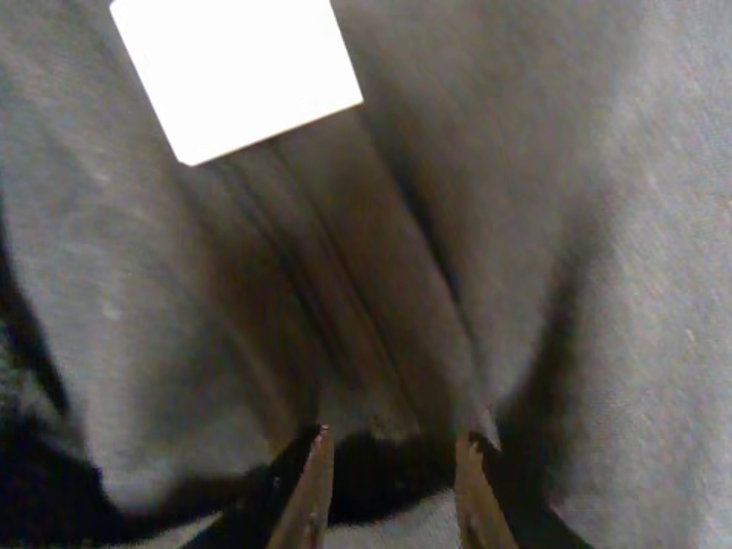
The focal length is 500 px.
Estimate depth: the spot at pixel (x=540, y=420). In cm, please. Around 10.6 cm.
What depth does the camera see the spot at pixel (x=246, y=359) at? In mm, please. Its depth is about 108 mm.
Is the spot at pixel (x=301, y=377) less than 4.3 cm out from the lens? no
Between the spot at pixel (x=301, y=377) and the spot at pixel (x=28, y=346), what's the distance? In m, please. 0.062 m
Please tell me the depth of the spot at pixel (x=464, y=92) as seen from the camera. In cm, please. Close to 9.1 cm.
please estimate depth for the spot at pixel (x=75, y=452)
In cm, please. That's 11.8 cm.
